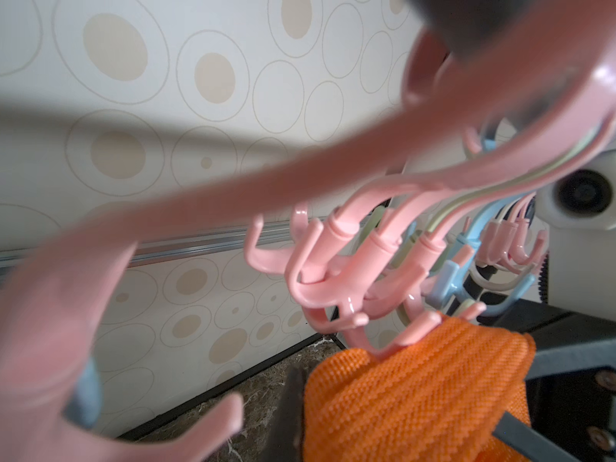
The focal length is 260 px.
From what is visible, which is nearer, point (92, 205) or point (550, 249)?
point (550, 249)

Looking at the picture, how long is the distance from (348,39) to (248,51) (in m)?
0.21

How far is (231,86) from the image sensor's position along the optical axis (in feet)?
1.23

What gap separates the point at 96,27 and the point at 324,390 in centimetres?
37.7

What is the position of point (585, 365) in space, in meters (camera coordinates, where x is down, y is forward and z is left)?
(0.049, 0.101, -0.107)

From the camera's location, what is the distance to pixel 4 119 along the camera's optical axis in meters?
0.25

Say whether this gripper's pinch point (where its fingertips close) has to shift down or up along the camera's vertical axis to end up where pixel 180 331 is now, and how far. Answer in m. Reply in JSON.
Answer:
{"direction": "down", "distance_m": 0.147}

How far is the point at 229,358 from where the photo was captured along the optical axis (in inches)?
26.99

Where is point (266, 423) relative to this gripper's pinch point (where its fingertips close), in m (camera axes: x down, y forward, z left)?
(0.386, 0.529, 0.099)

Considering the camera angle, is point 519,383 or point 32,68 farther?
point 32,68

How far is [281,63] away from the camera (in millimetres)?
408

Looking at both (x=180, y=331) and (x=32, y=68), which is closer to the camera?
(x=32, y=68)

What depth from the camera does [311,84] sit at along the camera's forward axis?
0.46m

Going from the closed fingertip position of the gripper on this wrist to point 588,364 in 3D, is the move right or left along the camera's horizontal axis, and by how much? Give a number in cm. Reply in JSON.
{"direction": "right", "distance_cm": 10.9}

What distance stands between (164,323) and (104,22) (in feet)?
1.46

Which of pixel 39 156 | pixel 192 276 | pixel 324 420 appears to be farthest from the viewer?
pixel 192 276

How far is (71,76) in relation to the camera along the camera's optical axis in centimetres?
26.7

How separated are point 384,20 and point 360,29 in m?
0.07

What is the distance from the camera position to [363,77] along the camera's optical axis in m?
0.54

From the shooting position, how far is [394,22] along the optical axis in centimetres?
52.2

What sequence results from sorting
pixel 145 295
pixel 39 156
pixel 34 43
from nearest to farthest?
pixel 34 43, pixel 39 156, pixel 145 295

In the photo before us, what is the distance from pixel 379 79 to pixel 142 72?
18.16 inches

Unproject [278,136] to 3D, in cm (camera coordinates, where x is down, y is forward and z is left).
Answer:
(-16.0, 46.8, 5.3)

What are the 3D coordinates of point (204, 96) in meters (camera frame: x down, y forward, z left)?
(-0.175, 0.359, 0.144)

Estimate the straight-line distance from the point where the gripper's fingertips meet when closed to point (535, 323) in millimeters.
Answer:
106

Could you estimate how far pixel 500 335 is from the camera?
0.10 m

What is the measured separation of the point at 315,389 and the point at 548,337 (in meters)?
0.10
